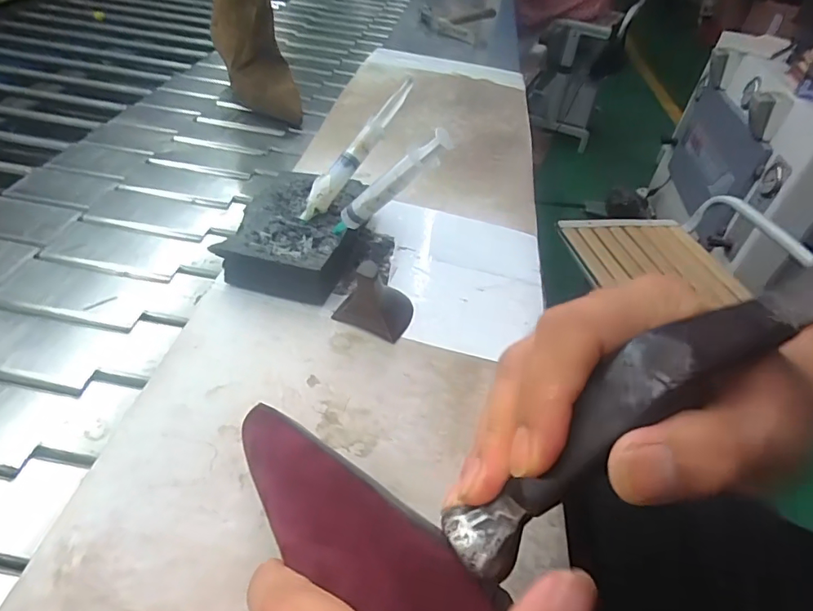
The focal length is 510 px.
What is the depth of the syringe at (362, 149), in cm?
40.0
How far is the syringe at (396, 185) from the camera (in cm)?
34.0
